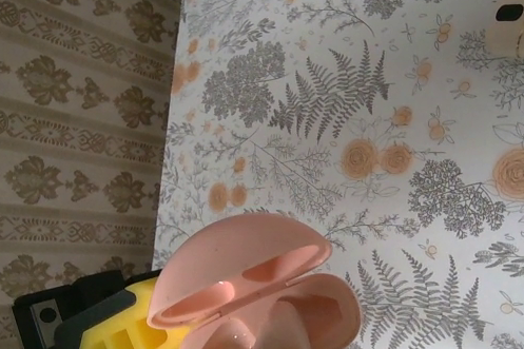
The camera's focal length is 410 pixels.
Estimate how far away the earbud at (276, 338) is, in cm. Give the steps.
Actual size ≈ 1.2 cm
Opposite edges: (256, 338), (308, 338)
Apparent size = 308 - 256 = 52 px
Depth = focal length × actual size / apparent size = 410 × 1.2 / 52 = 9.5 cm
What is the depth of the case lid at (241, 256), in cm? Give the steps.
Actual size ≈ 4.1 cm
Opposite edges: (149, 303), (306, 224)
Apparent size = √((306 - 149)² + (303 - 224)²) = 176 px
Depth = focal length × actual size / apparent size = 410 × 4.1 / 176 = 9.6 cm
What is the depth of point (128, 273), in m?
0.707
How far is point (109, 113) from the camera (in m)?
0.651
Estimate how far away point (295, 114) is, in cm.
46.8
